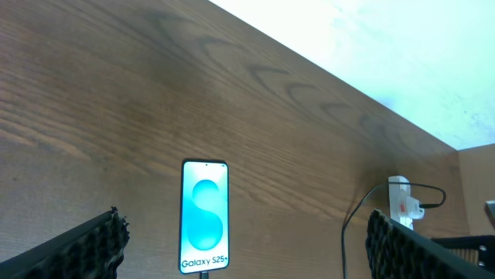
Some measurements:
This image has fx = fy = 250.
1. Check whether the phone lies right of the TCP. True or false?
false
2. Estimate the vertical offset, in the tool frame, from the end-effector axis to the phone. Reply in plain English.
You need 0.21 metres down.
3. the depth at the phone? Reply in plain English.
Somewhere near 0.37 metres.
